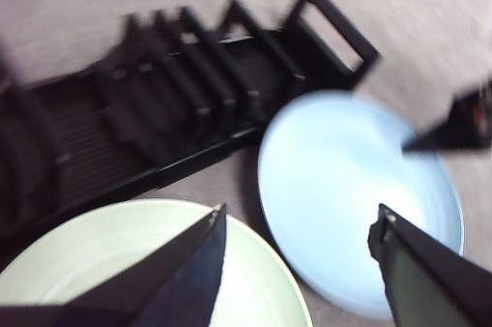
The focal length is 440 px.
Prompt: Does a leftward nudge carry the rack at <151, 102> away from the centre or toward the centre of the image?
Response: away from the centre

Prompt: If the image were cropped to keep only x < width / 2, would the part of the rack at <151, 102> be cut out?
Response: no

